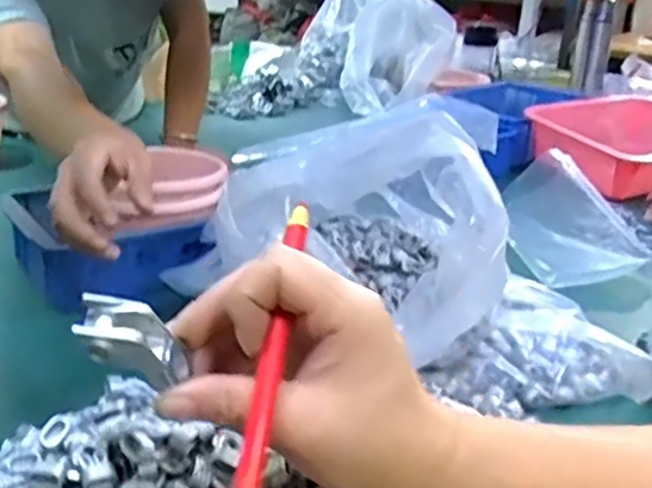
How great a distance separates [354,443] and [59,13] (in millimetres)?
874

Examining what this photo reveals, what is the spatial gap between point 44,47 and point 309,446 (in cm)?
61.3

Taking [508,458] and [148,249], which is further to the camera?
[148,249]

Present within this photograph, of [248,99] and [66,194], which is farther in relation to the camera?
[248,99]

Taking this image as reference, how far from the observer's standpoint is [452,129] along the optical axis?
1.746ft

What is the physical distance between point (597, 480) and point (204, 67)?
35.34 inches

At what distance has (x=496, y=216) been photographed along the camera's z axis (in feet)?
1.653

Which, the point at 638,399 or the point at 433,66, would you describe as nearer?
the point at 638,399

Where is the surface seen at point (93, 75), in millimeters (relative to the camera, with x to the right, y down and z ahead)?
(-323, -234, 1006)

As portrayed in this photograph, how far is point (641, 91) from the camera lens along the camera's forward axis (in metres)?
1.295

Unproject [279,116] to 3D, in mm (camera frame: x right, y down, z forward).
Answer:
(-92, -253, 1445)

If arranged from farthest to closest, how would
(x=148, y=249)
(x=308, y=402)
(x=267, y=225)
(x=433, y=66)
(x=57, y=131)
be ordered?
(x=433, y=66)
(x=148, y=249)
(x=57, y=131)
(x=267, y=225)
(x=308, y=402)

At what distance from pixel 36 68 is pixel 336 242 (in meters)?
0.334

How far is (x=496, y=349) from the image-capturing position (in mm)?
609

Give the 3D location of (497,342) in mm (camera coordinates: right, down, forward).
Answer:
(142, 81, 617)

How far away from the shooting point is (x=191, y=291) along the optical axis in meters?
0.669

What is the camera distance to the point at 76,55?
0.989 meters

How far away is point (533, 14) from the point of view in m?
2.132

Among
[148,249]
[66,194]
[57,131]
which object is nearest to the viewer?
[66,194]

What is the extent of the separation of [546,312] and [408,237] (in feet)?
0.443

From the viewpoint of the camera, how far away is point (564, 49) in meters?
2.696

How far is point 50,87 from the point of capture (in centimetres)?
67.0

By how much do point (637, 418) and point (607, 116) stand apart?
765mm
